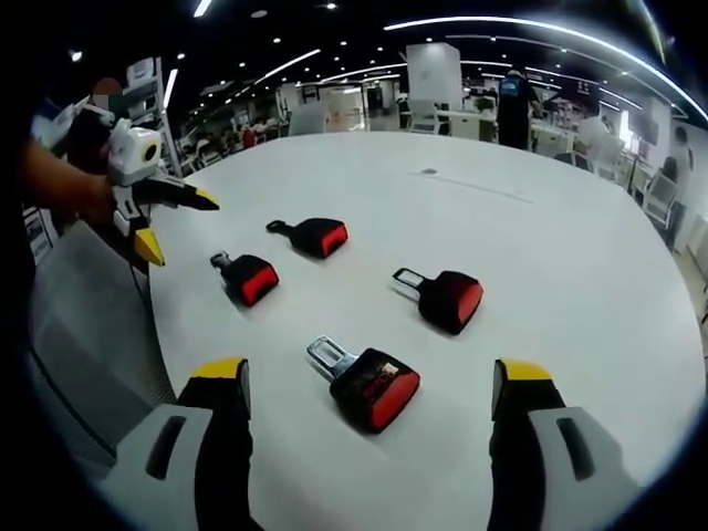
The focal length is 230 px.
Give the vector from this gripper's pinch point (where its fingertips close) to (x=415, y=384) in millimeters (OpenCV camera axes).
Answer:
(33, 22, 16)

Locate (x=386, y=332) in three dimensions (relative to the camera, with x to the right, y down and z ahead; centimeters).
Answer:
(2.2, 6.3, 20.2)

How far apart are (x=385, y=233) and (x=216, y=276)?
257 millimetres

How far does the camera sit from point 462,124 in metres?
2.49

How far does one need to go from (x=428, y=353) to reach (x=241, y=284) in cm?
19.6

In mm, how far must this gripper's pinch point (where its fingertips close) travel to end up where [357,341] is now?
74

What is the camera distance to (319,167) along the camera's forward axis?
67.2cm

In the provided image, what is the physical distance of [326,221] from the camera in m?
0.31

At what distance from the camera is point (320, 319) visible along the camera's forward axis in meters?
0.22

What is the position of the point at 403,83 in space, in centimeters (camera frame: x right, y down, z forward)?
(103.6, -444.7, 454.2)

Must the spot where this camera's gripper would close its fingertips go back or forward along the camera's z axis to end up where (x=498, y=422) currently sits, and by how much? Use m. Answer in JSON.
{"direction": "back", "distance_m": 0.060}

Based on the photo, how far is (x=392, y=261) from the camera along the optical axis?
0.927 ft

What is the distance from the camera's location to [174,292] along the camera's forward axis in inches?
10.79

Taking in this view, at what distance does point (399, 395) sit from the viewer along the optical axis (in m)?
0.13

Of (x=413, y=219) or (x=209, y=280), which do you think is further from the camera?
(x=413, y=219)

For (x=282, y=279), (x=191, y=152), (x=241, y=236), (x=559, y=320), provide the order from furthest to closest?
(x=191, y=152) → (x=241, y=236) → (x=282, y=279) → (x=559, y=320)

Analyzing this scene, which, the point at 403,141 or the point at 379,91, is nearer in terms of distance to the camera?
the point at 403,141

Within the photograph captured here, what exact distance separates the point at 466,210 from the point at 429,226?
0.308 feet

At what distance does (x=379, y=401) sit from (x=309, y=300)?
142mm

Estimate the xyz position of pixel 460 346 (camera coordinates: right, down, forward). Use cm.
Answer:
(8.5, 7.3, 18.0)

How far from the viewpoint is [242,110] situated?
4730 millimetres

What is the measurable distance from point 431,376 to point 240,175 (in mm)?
931

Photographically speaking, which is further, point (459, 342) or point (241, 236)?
point (241, 236)

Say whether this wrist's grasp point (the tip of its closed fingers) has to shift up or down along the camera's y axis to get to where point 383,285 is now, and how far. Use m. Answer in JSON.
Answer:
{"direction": "up", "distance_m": 0.036}

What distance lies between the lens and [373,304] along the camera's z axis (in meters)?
0.23

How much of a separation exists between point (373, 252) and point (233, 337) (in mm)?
196

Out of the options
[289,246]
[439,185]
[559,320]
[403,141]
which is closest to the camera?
[559,320]
